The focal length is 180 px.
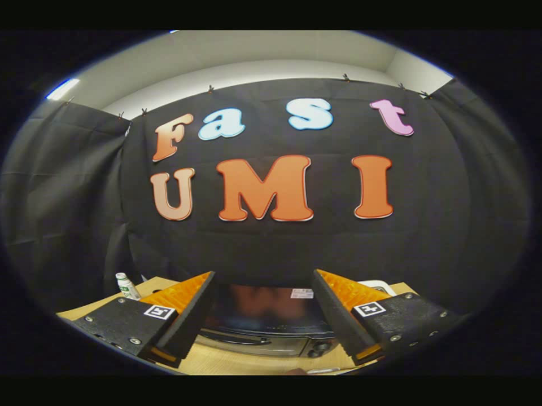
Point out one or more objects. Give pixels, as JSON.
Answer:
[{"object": "green label", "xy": [126, 285]}, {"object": "dark toaster oven", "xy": [265, 319]}, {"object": "wooden table", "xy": [236, 361]}]

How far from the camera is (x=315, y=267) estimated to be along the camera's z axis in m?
0.686

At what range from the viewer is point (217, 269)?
2.501 feet

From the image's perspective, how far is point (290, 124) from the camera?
2.323ft

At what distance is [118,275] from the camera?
0.439 m
